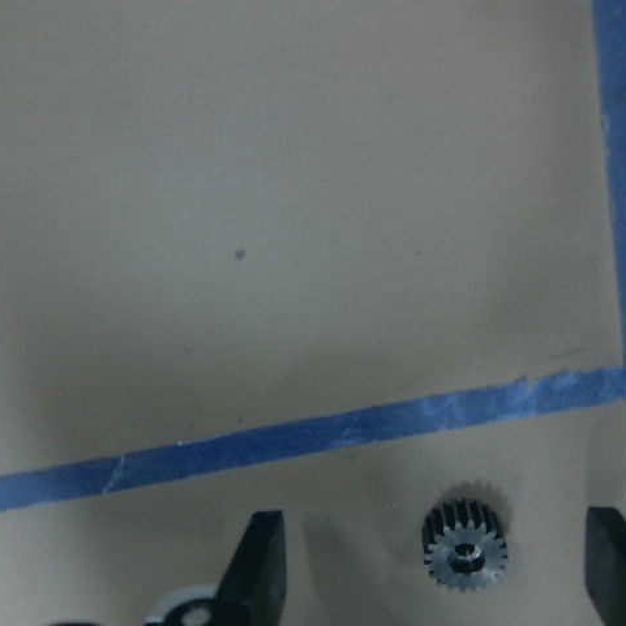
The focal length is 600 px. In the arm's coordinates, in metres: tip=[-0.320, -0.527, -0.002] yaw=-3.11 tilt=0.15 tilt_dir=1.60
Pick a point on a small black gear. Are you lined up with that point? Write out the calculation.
Small black gear: at (464, 544)
Spot straight below the gripper: (432, 531)
Offset right in the picture ≈ 0.008 m
Offset up in the picture ≈ -0.002 m
Picture right, in the arm's axes = (cos(yaw), sin(yaw)) = (cos(-3.11), sin(-3.11)) = (-1.000, -0.032)
Picture up, in the arm's axes = (-sin(yaw), cos(yaw)) = (0.032, -1.000)
Move = offset right × picture right + offset up × picture up = 0.008 × (-1.000, -0.032) + (-0.002) × (0.032, -1.000) = (-0.008, 0.002) m
Target = tip + move = (-0.320, -0.527) + (-0.008, 0.002) = (-0.328, -0.525) m
Distance to move = √((-0.008)² + 0.002²) = 0.008 m
Lined up (within 0.02 m)? 0.008 < 0.02, so yes
